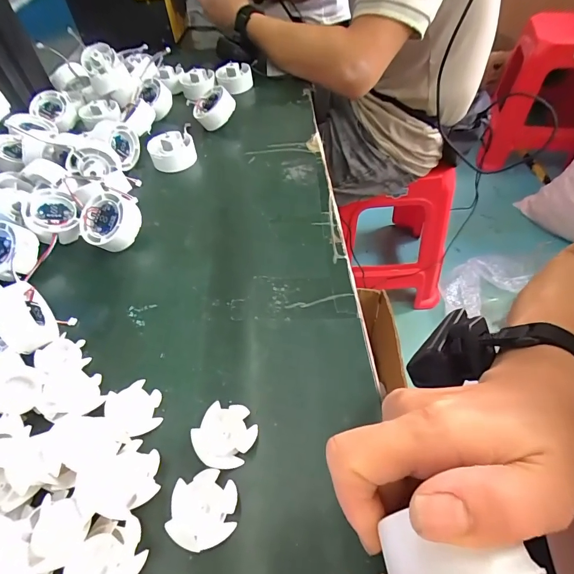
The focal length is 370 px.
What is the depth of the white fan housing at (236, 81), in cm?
57.3
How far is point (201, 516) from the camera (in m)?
0.217
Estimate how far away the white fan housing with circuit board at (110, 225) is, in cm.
37.4
